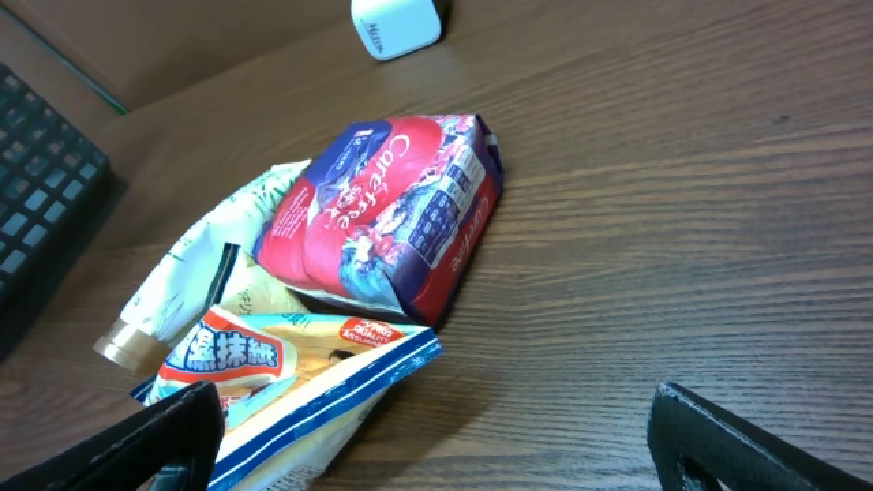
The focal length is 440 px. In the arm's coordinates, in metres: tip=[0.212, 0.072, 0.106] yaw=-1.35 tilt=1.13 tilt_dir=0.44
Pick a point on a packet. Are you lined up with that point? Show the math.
Packet: pixel (371, 233)
Spot straight below the gripper: (555, 489)
Offset right in the image ≈ -0.067 m
Offset up in the image ≈ 0.117 m
Image right, in the arm's axes = (cos(yaw), sin(yaw)) = (cos(-1.35), sin(-1.35)) = (0.219, -0.976)
Image up, in the arm's axes = (-sin(yaw), cos(yaw)) = (0.976, 0.219)
Move = offset right × image right + offset up × image up = -0.067 × (0.219, -0.976) + 0.117 × (0.976, 0.219) = (0.100, 0.091) m
New position = tip + move = (0.212, 0.072) + (0.100, 0.091) = (0.312, 0.163) m
Length of the move = √(0.100² + 0.091²) = 0.135 m
Lined up (within 0.02 m)? 0.135 ≥ 0.02, so no
